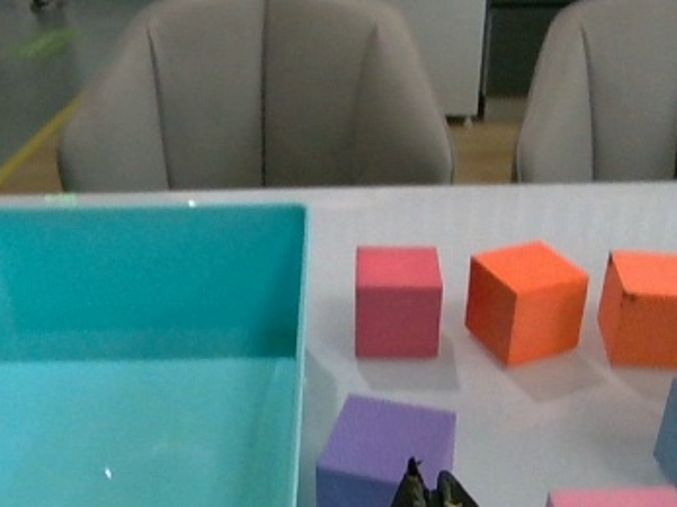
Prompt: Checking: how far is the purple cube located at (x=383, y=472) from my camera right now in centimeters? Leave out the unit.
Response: 35.4

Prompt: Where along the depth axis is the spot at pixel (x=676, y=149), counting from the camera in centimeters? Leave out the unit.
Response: 103.8

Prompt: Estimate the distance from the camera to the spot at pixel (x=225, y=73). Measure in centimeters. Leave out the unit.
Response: 97.6

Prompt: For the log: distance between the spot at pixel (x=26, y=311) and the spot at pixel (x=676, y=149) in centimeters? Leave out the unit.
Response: 84.3

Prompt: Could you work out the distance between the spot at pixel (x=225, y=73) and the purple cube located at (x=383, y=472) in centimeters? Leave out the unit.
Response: 71.8

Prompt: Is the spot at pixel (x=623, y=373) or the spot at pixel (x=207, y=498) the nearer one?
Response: spot at pixel (x=207, y=498)

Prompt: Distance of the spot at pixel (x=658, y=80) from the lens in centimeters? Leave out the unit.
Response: 101.2

